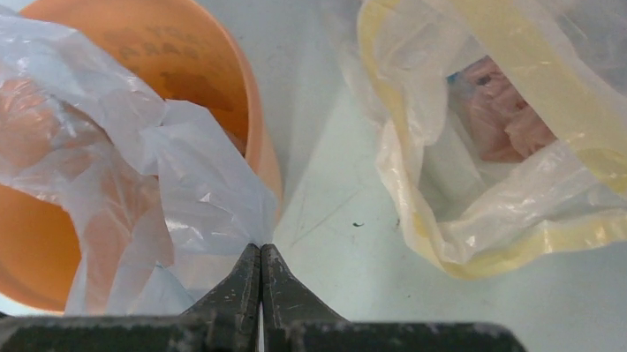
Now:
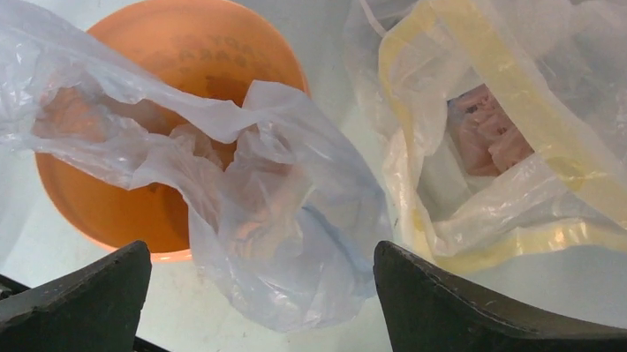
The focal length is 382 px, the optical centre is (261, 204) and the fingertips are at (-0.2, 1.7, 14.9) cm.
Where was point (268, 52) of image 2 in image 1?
[213, 42]
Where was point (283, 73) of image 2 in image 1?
[233, 66]
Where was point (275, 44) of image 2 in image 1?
[214, 33]
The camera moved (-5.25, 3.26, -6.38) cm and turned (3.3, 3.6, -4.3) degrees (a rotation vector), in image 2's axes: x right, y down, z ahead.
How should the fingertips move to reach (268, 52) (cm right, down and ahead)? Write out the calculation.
Same point in image 1: (213, 42)
Lens distortion: small
Without the rotation = (213, 42) rotated by (-3.3, -3.6, 4.3) degrees = (201, 62)
Shift in x = 201 - 268 = -67 px
Pixels from centre = 201 - 261 = -60 px
Depth = (focal length × move right - pixels from centre × move ahead) / shift = (382 × (-5.25) - (-60) × (-6.38)) / (-67) = (-2005.5 - 382.8) / (-67) = -2388.3 / (-67) = 35.6 cm
Right of the camera = (x - centre x) × depth / focal length = (268 - 261) × 35.6 / 382 = 0.7 cm
Down from the camera = (y - centre y) × depth / focal length = (52 - 204) × 35.6 / 382 = -14.2 cm
From the fingertips = (right, down, depth) - fingertips = (0.7, -14.2, 35.6) - (-0.2, 1.7, 14.9) = (0.9, -15.9, 20.7) cm
If I closed now, would that point be between the fingertips? no
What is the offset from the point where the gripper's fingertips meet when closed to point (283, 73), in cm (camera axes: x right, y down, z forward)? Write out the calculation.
Same point in image 1: (233, 66)
Lens distortion: small
Without the rotation = (233, 66) rotated by (-3.3, -3.6, 4.3) degrees = (219, 87)
Shift in x = 219 - 283 = -64 px
Pixels from centre = 219 - 261 = -42 px
Depth = (focal length × move right - pixels from centre × move ahead) / shift = (382 × (-5.25) - (-42) × (-6.38)) / (-64) = (-2005.5 - 267.96) / (-64) = -2273.46 / (-64) = 35.5 cm
Right of the camera = (x - centre x) × depth / focal length = (283 - 261) × 35.5 / 382 = 2.0 cm
Down from the camera = (y - centre y) × depth / focal length = (73 - 204) × 35.5 / 382 = -12.2 cm
From the fingertips = (right, down, depth) - fingertips = (2.0, -12.2, 35.5) - (-0.2, 1.7, 14.9) = (2.2, -13.9, 20.6) cm
If I closed now, would that point be between the fingertips? no
